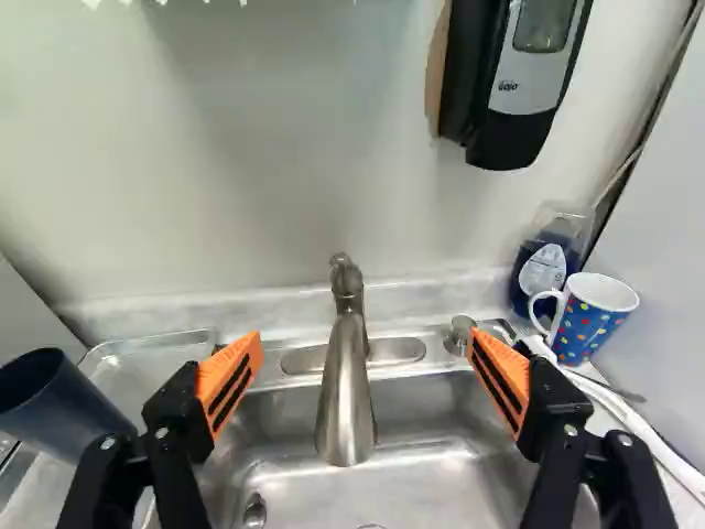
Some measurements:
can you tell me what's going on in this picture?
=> two orange-tipped gripper fingers are held open over a metal sink with a faucet, with a dark cup on the left and a mug and a bottle of blue liquid on the right.
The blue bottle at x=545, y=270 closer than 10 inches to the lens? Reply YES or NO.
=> NO
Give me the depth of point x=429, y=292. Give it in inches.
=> The camera is 20.5 inches from point x=429, y=292.
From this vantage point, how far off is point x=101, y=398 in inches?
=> Its depth is about 13.2 inches.
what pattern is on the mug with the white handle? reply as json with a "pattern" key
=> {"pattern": "multicolored polka dots"}
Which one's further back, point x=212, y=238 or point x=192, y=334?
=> Point x=192, y=334, it's more distant.
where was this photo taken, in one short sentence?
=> it's at a stainless steel sink against a pale wall.
